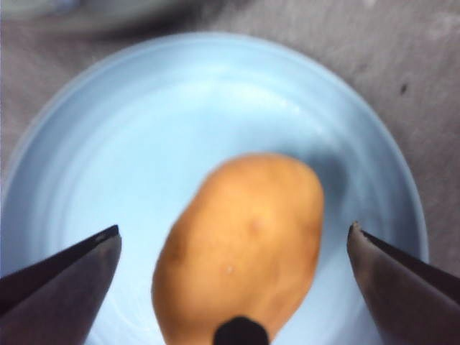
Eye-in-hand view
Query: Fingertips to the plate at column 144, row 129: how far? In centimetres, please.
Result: I estimate 8.3 centimetres.
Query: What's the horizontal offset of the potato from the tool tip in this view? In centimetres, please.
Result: 0.3 centimetres to the right, more or less.
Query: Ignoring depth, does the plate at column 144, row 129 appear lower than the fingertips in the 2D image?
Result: No.
